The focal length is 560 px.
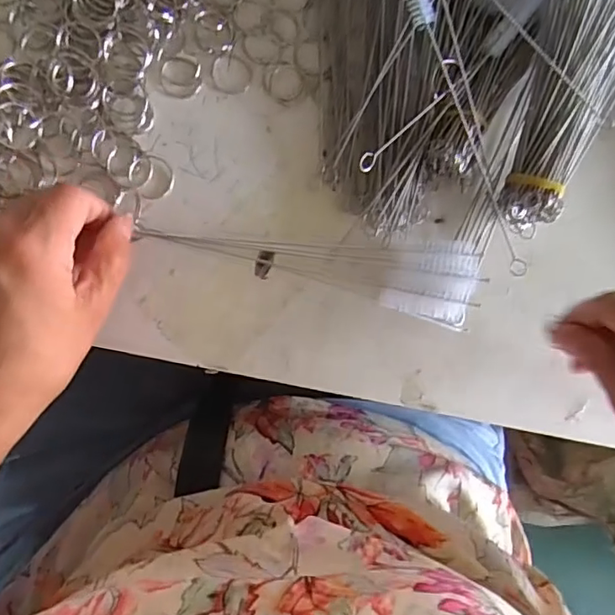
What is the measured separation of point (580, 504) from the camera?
87.3cm

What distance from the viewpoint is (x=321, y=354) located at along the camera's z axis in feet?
1.084

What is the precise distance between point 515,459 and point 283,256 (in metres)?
0.801

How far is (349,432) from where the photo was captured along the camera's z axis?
348 millimetres

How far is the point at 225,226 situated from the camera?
0.326 meters

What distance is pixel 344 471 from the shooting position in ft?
1.070

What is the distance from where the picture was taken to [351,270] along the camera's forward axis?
0.328m

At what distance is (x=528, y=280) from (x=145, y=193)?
9.29 inches

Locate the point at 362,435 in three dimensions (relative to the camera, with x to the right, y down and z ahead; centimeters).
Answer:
(3.4, 8.0, 34.7)

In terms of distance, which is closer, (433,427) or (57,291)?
(57,291)

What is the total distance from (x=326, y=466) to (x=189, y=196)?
0.176 metres

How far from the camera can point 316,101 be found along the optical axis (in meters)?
0.337

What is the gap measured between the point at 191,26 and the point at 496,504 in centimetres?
35.6

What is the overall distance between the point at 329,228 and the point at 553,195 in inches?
5.03

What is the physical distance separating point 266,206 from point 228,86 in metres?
0.075

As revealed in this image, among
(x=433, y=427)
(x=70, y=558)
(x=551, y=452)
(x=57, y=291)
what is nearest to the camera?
(x=57, y=291)

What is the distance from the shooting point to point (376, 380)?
33.3cm

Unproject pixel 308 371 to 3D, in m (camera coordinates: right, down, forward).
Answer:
(0.001, 0.038, 0.329)

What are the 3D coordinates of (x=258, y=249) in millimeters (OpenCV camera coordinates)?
(-29, -34, 327)

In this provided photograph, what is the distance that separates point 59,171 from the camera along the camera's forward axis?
31.0cm

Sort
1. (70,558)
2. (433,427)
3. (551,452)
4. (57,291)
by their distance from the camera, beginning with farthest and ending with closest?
(551,452), (433,427), (70,558), (57,291)

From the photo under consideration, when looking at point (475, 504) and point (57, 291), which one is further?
point (475, 504)
